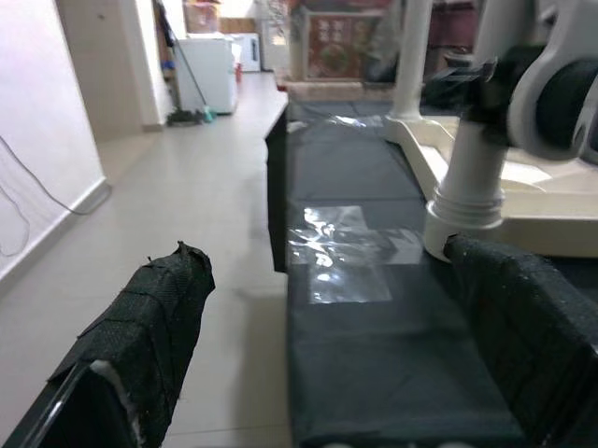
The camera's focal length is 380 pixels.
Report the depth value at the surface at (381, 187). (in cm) It's roughly 44.3 cm from the lens.
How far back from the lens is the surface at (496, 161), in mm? That's 264 mm.
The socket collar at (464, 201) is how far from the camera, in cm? Roughly 26.4 cm.
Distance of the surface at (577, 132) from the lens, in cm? 18.8 cm, roughly.
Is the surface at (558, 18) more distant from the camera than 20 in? no
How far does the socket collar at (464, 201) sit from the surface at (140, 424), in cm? ~25.0 cm
